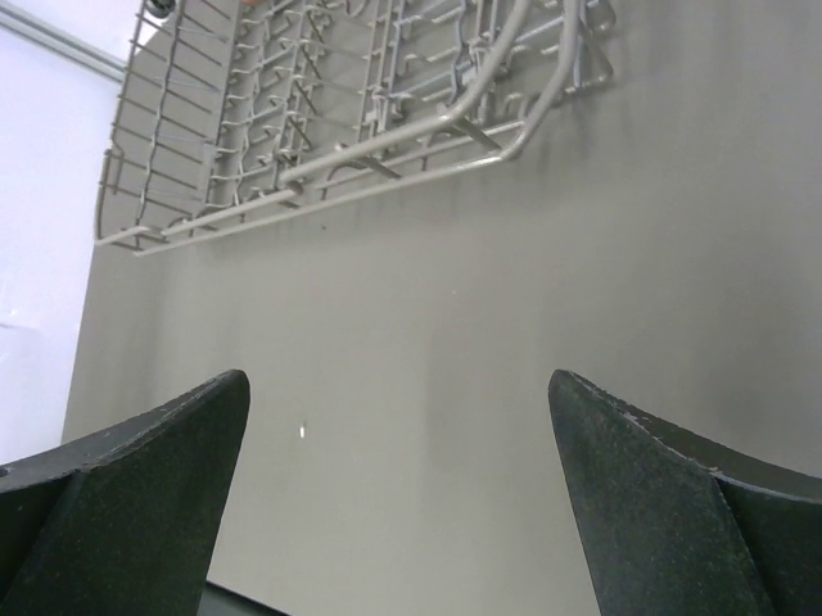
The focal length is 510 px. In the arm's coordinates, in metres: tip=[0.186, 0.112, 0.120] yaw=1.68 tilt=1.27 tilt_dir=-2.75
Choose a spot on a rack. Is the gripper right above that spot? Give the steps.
Rack: at (272, 112)
Where the gripper would land: (567, 410)
Gap right in the picture ≈ -0.248 m
Gap up in the picture ≈ 0.283 m
Picture right, in the arm's axes = (cos(yaw), sin(yaw)) = (cos(1.68), sin(1.68)) = (-0.109, 0.994)
Picture up, in the arm's axes = (-sin(yaw), cos(yaw)) = (-0.994, -0.109)
Move = gap right * picture right + gap up * picture up = -0.248 * (-0.109, 0.994) + 0.283 * (-0.994, -0.109) = (-0.254, -0.277) m
Target = tip + move = (0.186, 0.112) + (-0.254, -0.277) = (-0.068, -0.165) m
Length of the move = sqrt((-0.254)^2 + (-0.277)^2) = 0.376 m
Lined up (within 0.02 m)? 0.376 >= 0.02, so no
